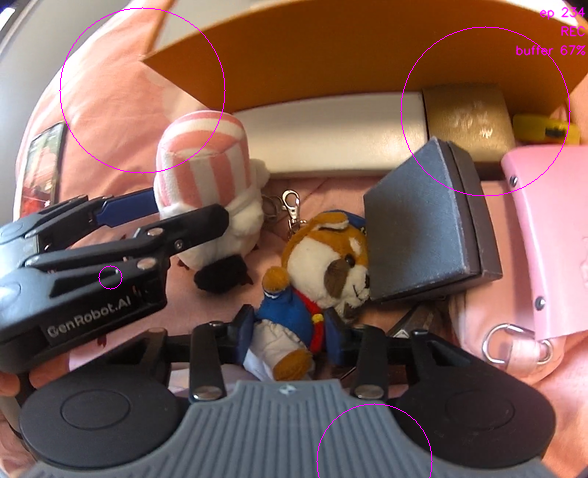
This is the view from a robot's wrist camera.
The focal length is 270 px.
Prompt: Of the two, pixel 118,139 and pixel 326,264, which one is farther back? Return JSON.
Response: {"result": "pixel 118,139"}

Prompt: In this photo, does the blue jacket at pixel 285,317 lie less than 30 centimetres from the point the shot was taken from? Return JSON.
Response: {"result": true}

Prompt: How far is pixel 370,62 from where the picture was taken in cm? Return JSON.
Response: {"result_cm": 13.4}

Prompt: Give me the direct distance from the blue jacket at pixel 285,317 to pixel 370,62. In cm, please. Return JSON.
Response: {"result_cm": 15.3}

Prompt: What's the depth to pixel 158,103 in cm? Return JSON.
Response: {"result_cm": 20.0}

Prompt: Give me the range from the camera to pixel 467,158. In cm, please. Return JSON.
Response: {"result_cm": 10.1}

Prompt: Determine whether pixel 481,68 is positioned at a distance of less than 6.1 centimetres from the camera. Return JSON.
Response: {"result": false}

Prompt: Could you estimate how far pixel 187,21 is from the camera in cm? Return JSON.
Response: {"result_cm": 11.5}

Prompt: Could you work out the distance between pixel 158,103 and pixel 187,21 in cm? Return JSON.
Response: {"result_cm": 10.1}

